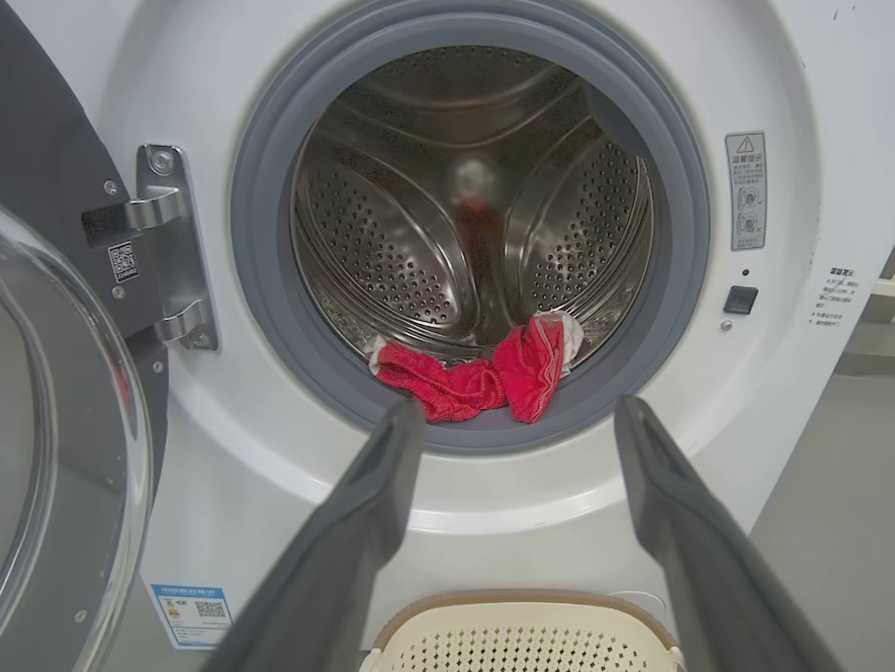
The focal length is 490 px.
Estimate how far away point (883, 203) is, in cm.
32.7
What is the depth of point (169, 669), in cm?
49.6
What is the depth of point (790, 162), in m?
0.321
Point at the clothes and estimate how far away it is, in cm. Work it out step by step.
Pixel: (477, 374)
Endpoints: (397, 388), (569, 362)
Apparent size = √((569 - 397)² + (388 - 362)²) = 174 px
Real size ≈ 16.0 cm
Distance = focal length × real size / apparent size = 490 × 16.0 / 174 = 45.1 cm
